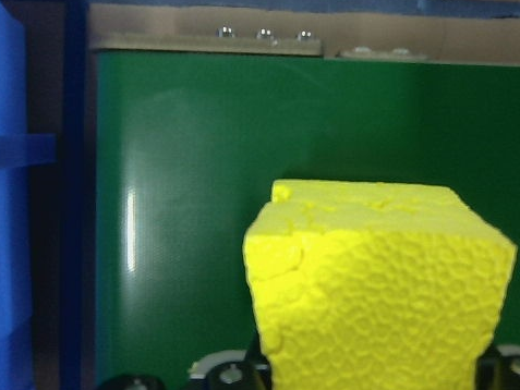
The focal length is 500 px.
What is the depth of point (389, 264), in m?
0.112
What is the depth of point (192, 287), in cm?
17.4
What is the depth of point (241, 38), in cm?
17.3
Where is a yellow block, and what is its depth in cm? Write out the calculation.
Pixel: (378, 280)
Edges: (251, 291), (505, 291)
Size in the image = 505 - 251 = 254 px
Actual size ≈ 5.7 cm
Distance from the camera = focal length · actual size / size in the image = 500 · 5.7 / 254 = 11.2 cm
